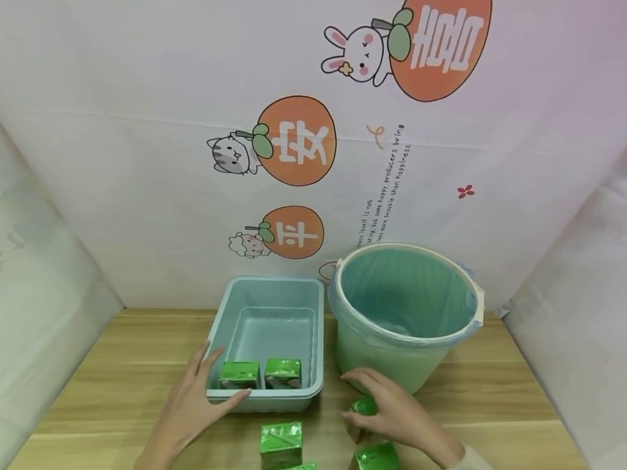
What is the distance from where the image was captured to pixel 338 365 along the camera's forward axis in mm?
690

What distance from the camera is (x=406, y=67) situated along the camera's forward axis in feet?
1.349

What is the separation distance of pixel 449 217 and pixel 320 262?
0.297 m

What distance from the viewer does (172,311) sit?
0.830 m

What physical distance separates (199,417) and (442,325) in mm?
484

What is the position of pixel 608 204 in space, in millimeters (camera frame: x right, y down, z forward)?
(560, -65, 538)

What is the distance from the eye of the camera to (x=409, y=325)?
0.749 m

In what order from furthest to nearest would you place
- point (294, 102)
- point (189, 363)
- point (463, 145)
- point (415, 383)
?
point (415, 383)
point (189, 363)
point (463, 145)
point (294, 102)

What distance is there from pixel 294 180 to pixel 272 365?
381 millimetres

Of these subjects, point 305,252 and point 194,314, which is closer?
point 305,252

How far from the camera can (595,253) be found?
0.563 meters

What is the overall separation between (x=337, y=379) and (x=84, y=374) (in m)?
0.512

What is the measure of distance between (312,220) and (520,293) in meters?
0.618

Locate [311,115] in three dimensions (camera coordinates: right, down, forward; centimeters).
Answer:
(-0.2, -19.4, 45.4)

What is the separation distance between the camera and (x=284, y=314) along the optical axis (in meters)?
0.854

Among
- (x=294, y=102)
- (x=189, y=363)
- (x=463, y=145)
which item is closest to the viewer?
(x=294, y=102)

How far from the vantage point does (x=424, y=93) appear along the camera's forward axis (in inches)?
16.97

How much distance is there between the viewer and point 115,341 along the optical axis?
0.743 metres

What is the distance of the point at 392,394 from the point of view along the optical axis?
0.436 metres

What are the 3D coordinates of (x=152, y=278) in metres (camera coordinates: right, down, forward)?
(-0.366, 0.110, 0.755)

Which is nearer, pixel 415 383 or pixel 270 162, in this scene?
pixel 270 162

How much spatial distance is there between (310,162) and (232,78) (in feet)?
0.549

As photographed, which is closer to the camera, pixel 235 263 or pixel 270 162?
pixel 270 162
